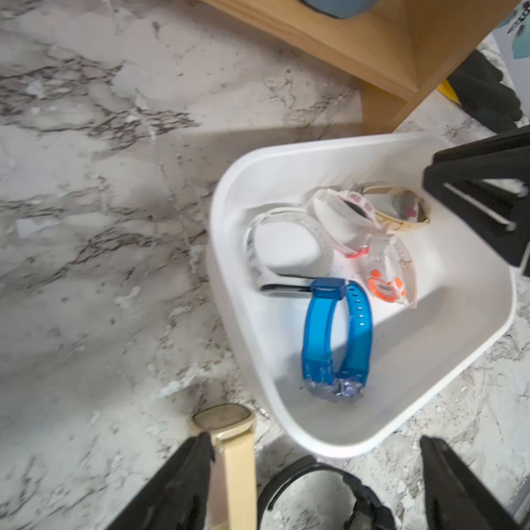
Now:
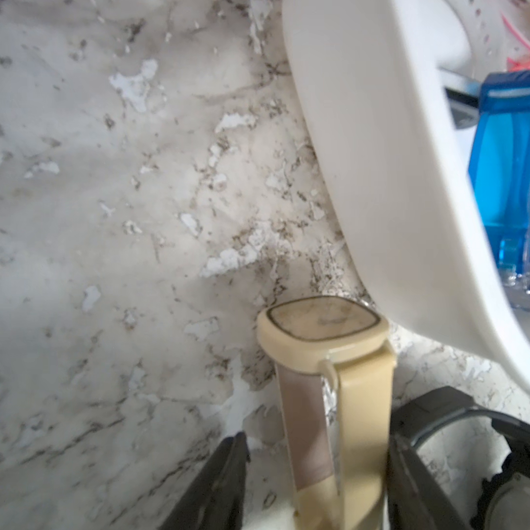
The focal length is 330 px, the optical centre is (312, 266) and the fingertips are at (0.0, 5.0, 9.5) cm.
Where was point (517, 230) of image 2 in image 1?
[327, 363]
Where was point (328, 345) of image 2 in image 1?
[220, 430]
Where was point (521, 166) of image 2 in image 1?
[329, 328]
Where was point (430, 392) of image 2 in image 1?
[299, 459]
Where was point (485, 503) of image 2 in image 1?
out of view
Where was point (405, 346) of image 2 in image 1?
[283, 432]
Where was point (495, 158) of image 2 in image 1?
[319, 321]
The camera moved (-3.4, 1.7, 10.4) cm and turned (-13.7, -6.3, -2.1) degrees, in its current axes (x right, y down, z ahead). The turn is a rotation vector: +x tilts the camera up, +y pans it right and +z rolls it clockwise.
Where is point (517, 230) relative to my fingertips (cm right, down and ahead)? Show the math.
Same point in image 1: (327, 363)
Lens distortion: small
With the camera's turn undone = (327, 363) rotated by (13.7, 6.3, 2.1) degrees = (360, 283)
Disparity in x = 360 - 517 = -157 px
Pixels from centre = 360 - 312 = 48 px
Depth = (focal length * move right - pixels from centre * move ahead) / disparity = (330 * (-3.4) - 48 * 10.4) / (-157) = (-1122 - 499.2) / (-157) = -1621.2 / (-157) = 10.3 cm
Right of the camera = (x - centre x) * depth / focal length = (517 - 312) * 10.3 / 330 = 6.4 cm
Down from the camera = (y - centre y) * depth / focal length = (230 - 266) * 10.3 / 330 = -1.1 cm
Offset = (right, down, depth) - fingertips = (6.4, -1.1, 10.3) - (0.0, 5.0, 9.5) = (6.4, -6.1, 0.8) cm
Between the fingers? no
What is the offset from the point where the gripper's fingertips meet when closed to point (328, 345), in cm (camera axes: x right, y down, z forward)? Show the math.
Same point in image 1: (220, 430)
Lens distortion: small
With the camera's turn undone = (220, 430) rotated by (13.7, 6.3, 2.1) degrees = (260, 336)
Disparity in x = 260 - 328 = -68 px
Pixels from centre = 260 - 312 = -52 px
Depth = (focal length * move right - pixels from centre * move ahead) / disparity = (330 * (-3.4) - (-52) * 10.4) / (-68) = (-1122 - (-540.8)) / (-68) = -581.2 / (-68) = 8.5 cm
Right of the camera = (x - centre x) * depth / focal length = (328 - 312) * 8.5 / 330 = 0.4 cm
Down from the camera = (y - centre y) * depth / focal length = (345 - 266) * 8.5 / 330 = 2.0 cm
Offset = (right, down, depth) - fingertips = (0.4, 2.0, 8.5) - (0.0, 5.0, 9.5) = (0.4, -3.0, -1.0) cm
Between the fingers? no
